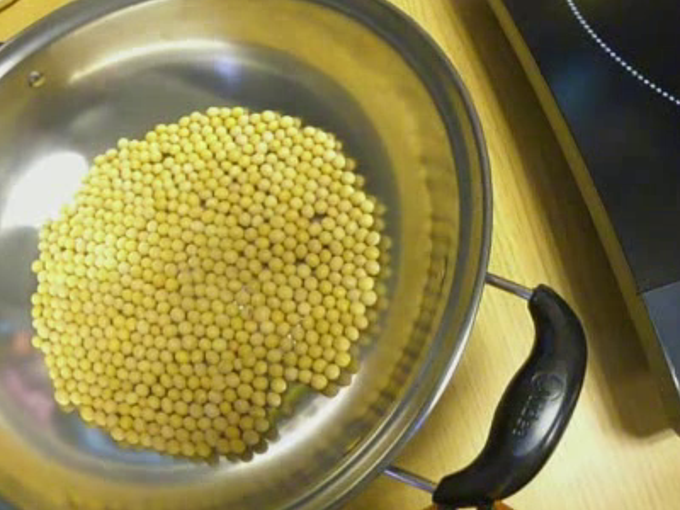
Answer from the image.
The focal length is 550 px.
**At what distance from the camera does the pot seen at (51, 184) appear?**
0.263 meters

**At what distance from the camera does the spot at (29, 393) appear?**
0.221 meters

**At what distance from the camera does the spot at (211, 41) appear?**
0.257 meters

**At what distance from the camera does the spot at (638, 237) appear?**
0.188 meters

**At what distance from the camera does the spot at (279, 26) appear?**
0.245 meters

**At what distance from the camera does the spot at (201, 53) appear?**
0.261 meters

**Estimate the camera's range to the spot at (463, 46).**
0.295 meters

